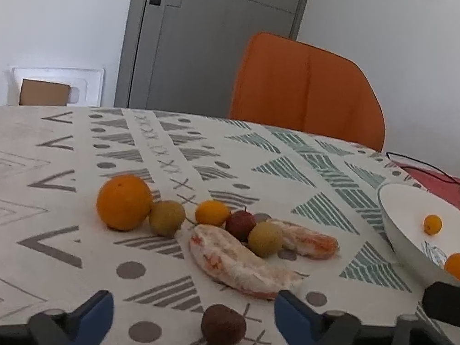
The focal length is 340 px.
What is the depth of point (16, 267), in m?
0.191
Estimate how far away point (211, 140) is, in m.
0.423
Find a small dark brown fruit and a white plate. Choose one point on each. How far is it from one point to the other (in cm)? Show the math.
Small dark brown fruit: pixel (223, 326), depth ≈ 17.6 cm
White plate: pixel (406, 206), depth ≈ 35.6 cm
Gap across the image ≈ 24.9 cm
Depth gap = 35.6 - 17.6 = 18.0 cm
Distance = √(gap across the image² + depth gap²) = √(24.9² + 18.0²) = 30.7 cm
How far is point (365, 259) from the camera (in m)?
0.280
